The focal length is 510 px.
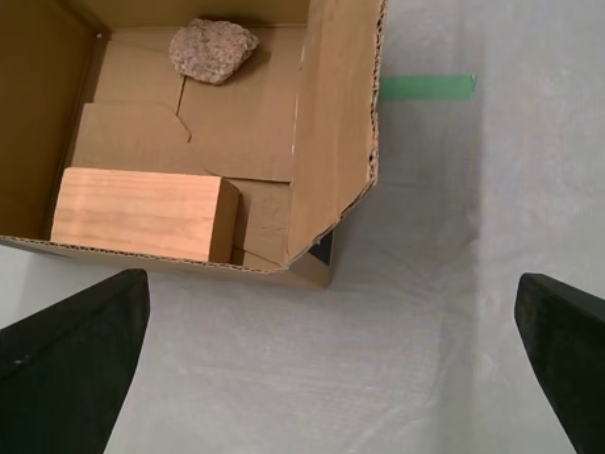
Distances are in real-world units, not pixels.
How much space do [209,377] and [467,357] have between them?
0.167 metres

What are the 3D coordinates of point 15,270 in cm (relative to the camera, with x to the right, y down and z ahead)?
(-22.9, 3.5, 40.0)

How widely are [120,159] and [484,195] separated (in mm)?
270

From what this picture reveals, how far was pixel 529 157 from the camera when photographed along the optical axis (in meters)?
0.329

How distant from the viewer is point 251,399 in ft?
1.109

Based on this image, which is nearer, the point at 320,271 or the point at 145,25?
the point at 320,271

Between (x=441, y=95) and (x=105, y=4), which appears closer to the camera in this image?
(x=441, y=95)

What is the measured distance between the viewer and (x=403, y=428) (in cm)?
31.4

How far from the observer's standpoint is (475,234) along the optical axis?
12.87 inches

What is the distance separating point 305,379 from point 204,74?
232 millimetres

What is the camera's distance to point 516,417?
0.302 metres

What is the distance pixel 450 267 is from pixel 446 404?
0.082m

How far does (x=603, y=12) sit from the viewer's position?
0.336 m

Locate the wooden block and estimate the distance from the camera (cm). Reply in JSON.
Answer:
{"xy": [142, 215], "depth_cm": 33.5}

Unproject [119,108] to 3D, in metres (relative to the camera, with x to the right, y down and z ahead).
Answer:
(-0.149, -0.096, 0.403)

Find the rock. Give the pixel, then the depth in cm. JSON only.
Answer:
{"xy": [212, 51], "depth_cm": 37.3}

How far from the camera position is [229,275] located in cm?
31.7

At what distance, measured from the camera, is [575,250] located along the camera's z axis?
311 millimetres

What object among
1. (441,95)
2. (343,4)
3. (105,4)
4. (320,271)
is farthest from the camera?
(105,4)
